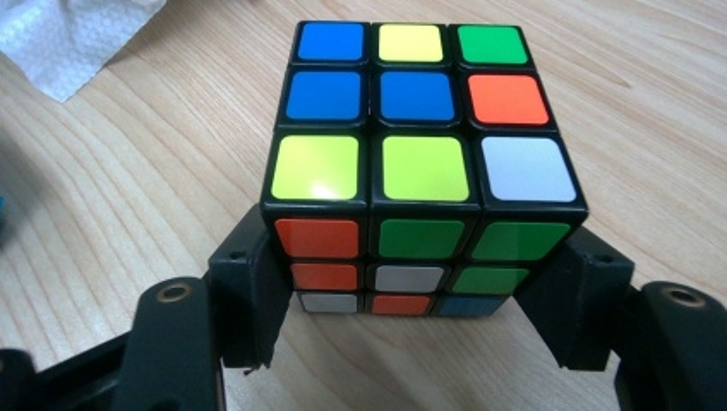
The surface at (407, 41) is at a depth of 7.7 cm.
Of the two, the surface at (107, 47) and the surface at (467, 233), the one nearest the camera is the surface at (467, 233).
From the lens, the surface at (575, 353) is about 6.7 cm away.
